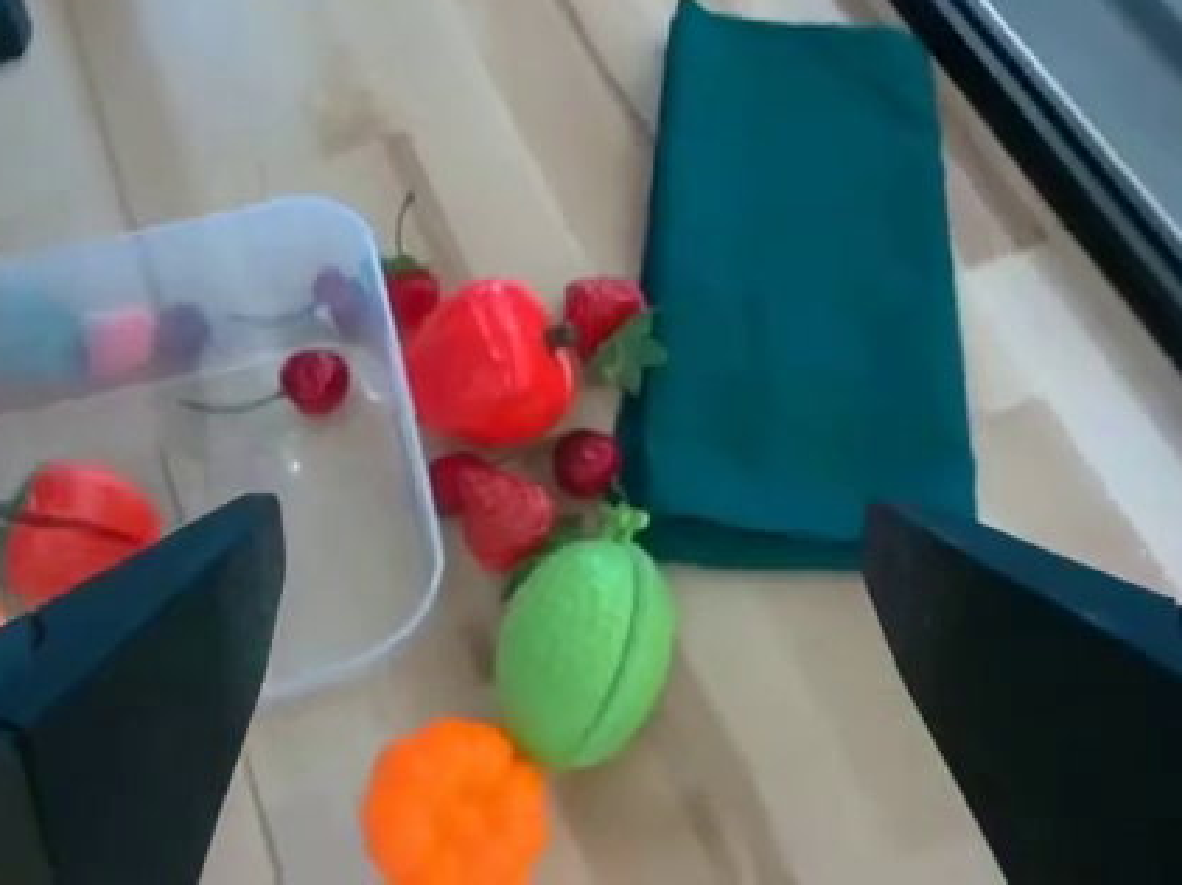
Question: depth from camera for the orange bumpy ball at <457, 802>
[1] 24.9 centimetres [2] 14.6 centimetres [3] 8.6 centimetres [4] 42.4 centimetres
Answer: 1

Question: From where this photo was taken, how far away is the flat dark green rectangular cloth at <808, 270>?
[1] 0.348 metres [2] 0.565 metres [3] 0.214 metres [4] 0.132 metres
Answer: 1

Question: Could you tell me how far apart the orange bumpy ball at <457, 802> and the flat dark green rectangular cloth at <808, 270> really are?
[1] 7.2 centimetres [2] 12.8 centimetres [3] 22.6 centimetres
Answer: 3

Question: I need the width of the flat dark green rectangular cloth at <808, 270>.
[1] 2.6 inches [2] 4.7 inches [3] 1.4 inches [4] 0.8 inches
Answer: 2

